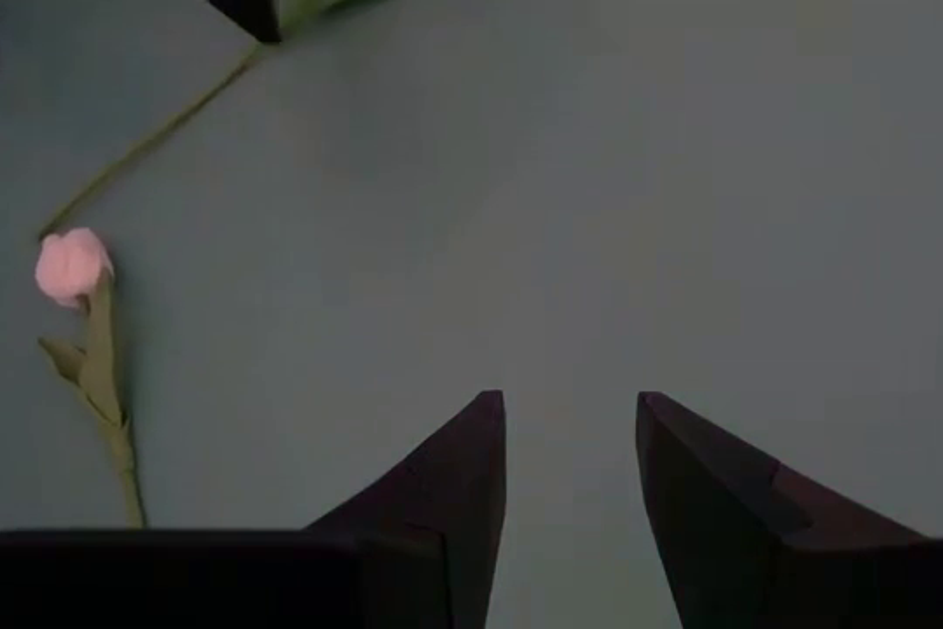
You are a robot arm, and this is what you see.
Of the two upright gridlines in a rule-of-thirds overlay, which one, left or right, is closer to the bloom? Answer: Left.
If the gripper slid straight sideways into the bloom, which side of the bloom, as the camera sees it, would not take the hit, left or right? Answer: Left.
